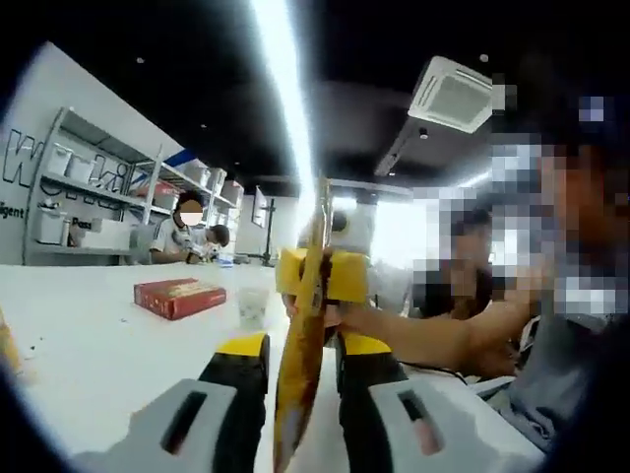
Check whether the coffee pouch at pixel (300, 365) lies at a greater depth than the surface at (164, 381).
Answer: nope
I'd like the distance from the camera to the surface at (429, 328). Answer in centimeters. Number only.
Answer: 26.4
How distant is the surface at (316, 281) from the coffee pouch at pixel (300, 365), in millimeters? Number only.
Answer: 35
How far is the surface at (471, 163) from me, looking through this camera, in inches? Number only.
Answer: 105.8
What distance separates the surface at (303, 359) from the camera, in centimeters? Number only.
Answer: 7.2
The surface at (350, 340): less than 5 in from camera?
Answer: yep
